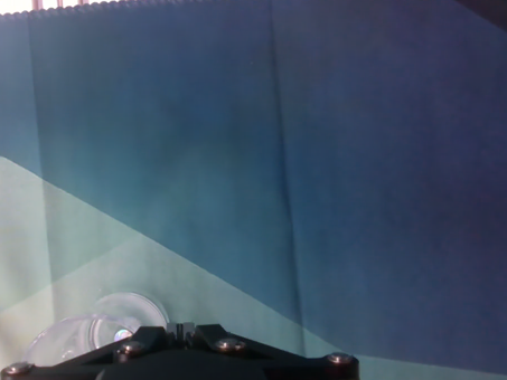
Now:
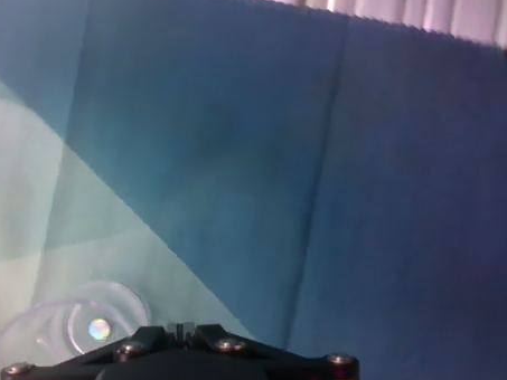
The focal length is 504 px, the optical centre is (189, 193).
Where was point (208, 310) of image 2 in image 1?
[217, 293]
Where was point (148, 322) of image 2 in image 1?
[162, 321]
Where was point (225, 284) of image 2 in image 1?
[226, 265]
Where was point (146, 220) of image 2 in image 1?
[136, 227]
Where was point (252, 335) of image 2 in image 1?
[265, 305]
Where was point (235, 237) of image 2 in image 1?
[223, 219]
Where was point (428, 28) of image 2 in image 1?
out of view
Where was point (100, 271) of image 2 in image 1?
[108, 285]
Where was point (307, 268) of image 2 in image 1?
[298, 229]
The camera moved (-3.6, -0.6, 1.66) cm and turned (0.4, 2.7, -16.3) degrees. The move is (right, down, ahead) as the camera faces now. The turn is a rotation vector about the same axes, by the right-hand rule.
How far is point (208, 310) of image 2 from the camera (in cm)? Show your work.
Match in image 1: (217, 293)
Lens distortion: small
Without the rotation = (217, 293) rotated by (-0.4, -2.7, 16.3) degrees = (164, 297)
Shift in x = 164 - 208 = -44 px
Pixels from centre = 164 - 189 = -25 px
Depth = (focal length * move right - pixels from centre * move ahead) / shift = (504 * (-3.6) - (-25) * 1.66) / (-44) = (-1814.4 - (-41.5)) / (-44) = -1772.9 / (-44) = 40.3 cm
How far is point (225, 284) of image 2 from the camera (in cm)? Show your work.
Match in image 1: (226, 265)
Lens distortion: small
Without the rotation = (226, 265) rotated by (-0.4, -2.7, 16.3) degrees = (180, 273)
Shift in x = 180 - 225 = -45 px
Pixels from centre = 180 - 189 = -9 px
Depth = (focal length * move right - pixels from centre * move ahead) / shift = (504 * (-3.6) - (-9) * 1.66) / (-45) = (-1814.4 - (-14.94)) / (-45) = -1799.46 / (-45) = 40.0 cm
